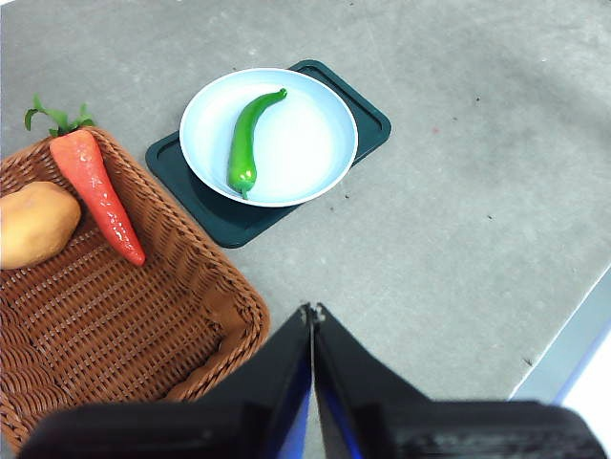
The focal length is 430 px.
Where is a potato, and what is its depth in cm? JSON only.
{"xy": [41, 214], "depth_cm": 37.7}
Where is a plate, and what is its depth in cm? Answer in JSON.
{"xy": [306, 136], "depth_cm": 52.3}
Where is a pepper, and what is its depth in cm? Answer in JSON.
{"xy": [242, 169], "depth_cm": 45.5}
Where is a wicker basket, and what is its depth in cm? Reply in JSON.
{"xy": [100, 329], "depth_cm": 38.7}
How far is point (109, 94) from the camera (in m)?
0.534
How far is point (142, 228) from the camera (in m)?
0.424
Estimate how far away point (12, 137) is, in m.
0.490
